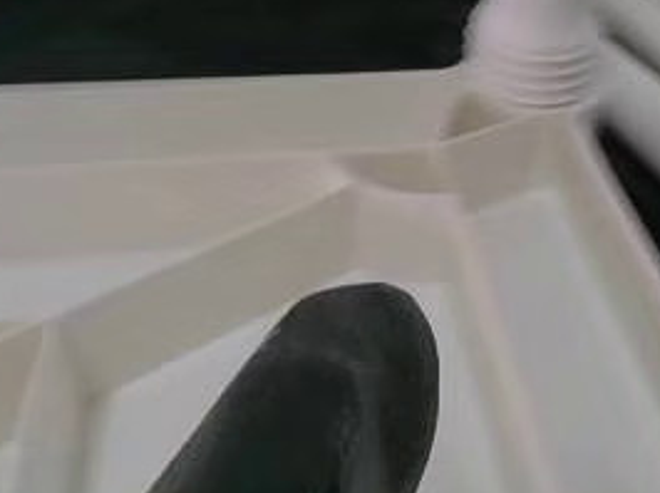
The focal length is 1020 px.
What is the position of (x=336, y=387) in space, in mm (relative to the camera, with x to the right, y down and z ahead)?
(1, 10, 75)

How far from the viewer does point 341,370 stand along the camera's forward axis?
0.254 feet

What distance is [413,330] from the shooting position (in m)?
0.096

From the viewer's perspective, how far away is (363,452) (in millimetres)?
74

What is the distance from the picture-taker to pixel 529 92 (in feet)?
1.138

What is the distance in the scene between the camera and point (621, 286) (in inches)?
11.86

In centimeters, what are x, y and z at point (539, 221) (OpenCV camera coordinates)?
(7.5, -0.9, 35.3)

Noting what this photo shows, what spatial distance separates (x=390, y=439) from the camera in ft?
0.274

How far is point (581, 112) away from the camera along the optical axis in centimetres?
35.0

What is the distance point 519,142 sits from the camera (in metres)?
0.352

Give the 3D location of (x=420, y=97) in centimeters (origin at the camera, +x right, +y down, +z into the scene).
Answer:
(3.4, -5.5, 36.7)

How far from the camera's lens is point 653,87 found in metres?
0.375
